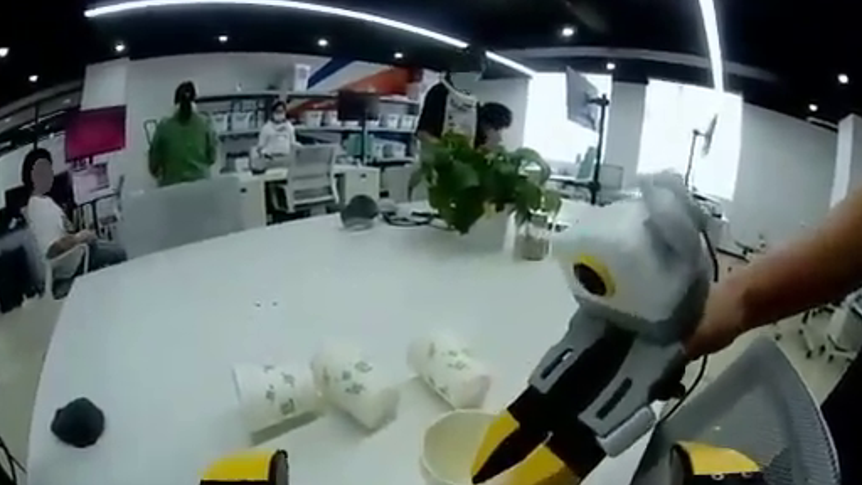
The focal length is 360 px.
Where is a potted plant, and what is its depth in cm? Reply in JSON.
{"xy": [478, 186], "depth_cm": 81.5}
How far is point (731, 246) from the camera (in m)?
4.094
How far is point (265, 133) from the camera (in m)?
3.416
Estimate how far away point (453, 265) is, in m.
0.819
